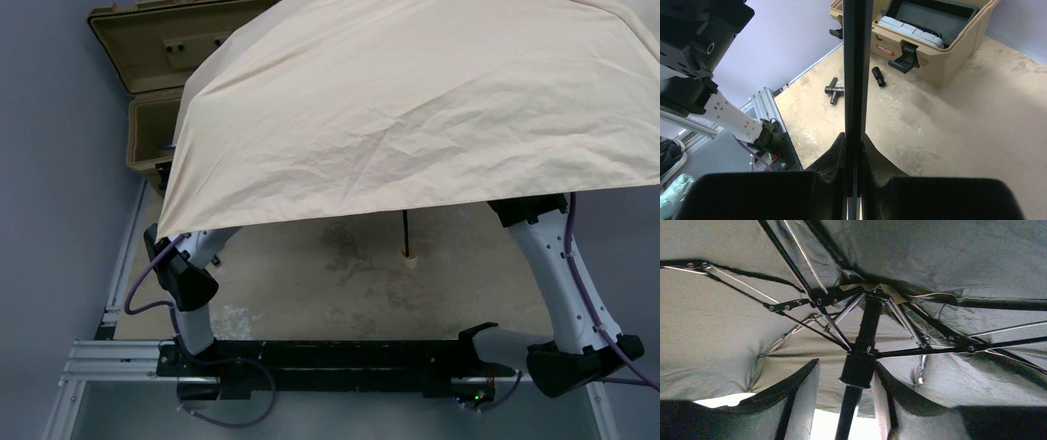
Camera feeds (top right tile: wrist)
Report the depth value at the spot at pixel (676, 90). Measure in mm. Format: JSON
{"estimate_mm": 328}
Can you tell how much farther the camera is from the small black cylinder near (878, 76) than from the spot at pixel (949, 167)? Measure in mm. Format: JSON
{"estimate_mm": 176}
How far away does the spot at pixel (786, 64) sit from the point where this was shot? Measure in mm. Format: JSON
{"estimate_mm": 825}
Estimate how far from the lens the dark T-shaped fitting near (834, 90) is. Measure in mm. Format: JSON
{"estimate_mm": 690}
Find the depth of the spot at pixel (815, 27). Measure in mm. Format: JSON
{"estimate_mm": 772}
